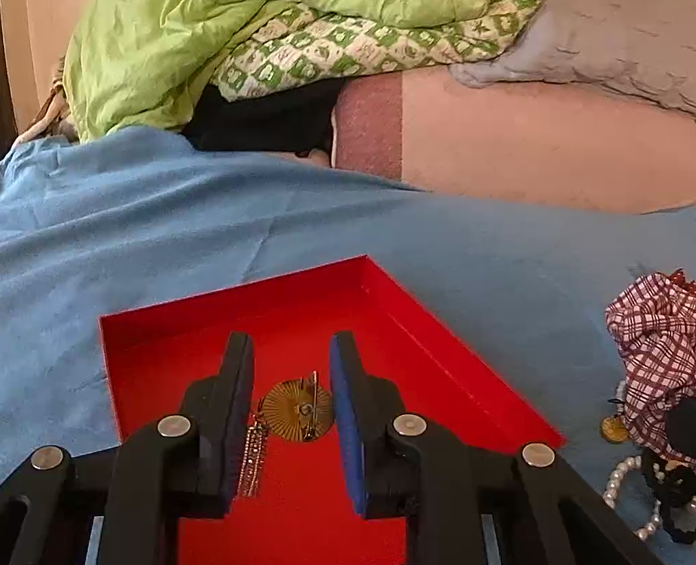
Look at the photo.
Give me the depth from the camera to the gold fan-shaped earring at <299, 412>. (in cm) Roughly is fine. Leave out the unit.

12

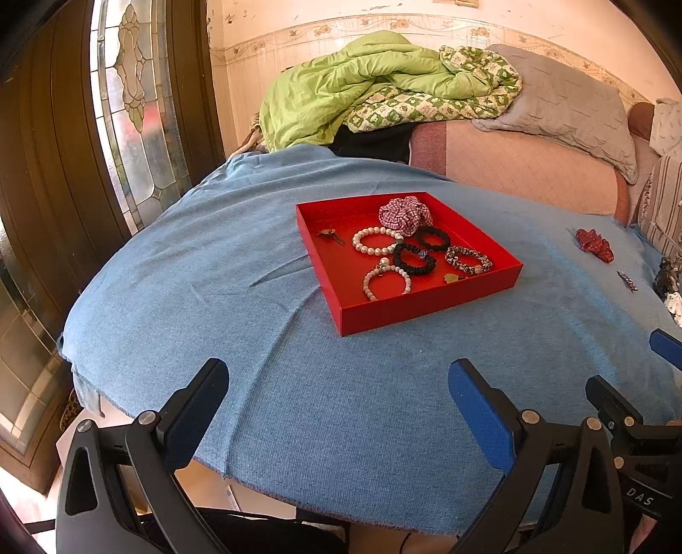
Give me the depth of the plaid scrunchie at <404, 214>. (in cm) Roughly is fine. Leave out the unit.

35

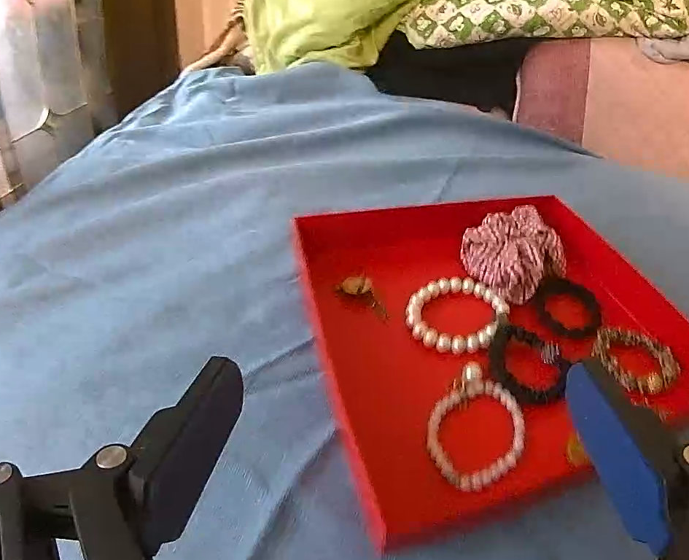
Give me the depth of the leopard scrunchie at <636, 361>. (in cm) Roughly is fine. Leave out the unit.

25

